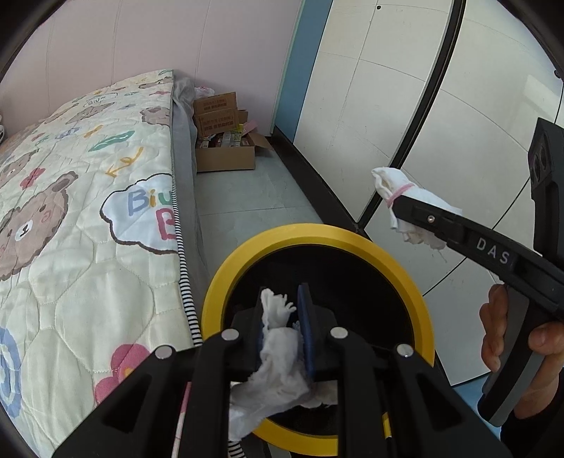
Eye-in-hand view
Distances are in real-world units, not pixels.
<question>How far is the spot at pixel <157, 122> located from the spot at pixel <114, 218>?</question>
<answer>Roughly 0.334 m in a straight line.</answer>
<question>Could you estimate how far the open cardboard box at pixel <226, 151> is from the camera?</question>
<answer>I'd estimate 1.222 m.</answer>
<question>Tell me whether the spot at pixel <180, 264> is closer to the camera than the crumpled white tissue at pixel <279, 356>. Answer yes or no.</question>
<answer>No.</answer>
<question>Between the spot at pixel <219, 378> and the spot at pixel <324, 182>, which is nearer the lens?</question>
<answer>The spot at pixel <219, 378> sits closer.</answer>
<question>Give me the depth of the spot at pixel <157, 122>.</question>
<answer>Roughly 0.388 m.</answer>
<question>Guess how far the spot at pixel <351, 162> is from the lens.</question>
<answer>It's 0.845 m away.</answer>
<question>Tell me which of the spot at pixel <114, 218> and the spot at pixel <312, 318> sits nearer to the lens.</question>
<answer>The closer one is the spot at pixel <312, 318>.</answer>
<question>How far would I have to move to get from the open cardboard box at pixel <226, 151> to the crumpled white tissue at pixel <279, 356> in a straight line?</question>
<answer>About 1.330 m.</answer>
